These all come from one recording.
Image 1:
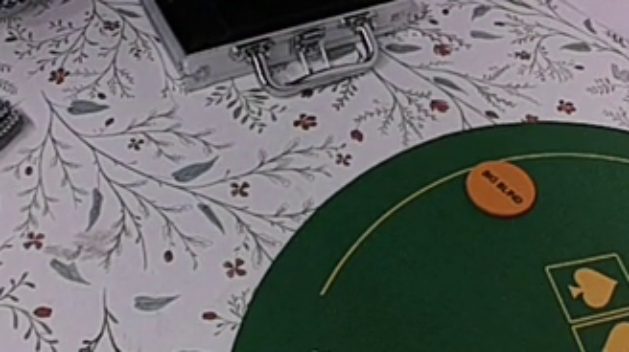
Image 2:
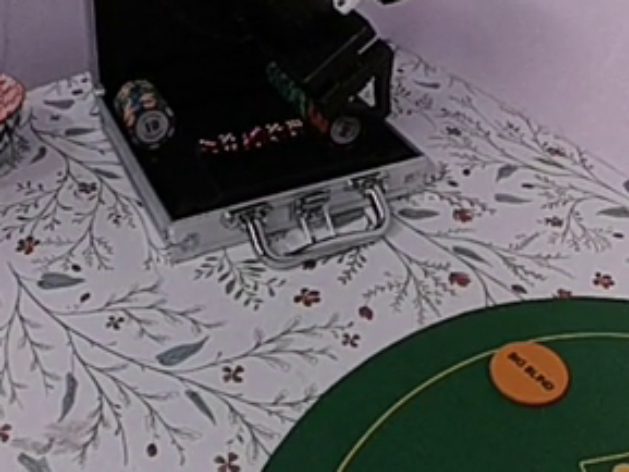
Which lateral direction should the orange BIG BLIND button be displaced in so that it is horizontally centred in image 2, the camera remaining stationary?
Left.
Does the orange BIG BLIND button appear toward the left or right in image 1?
Right.
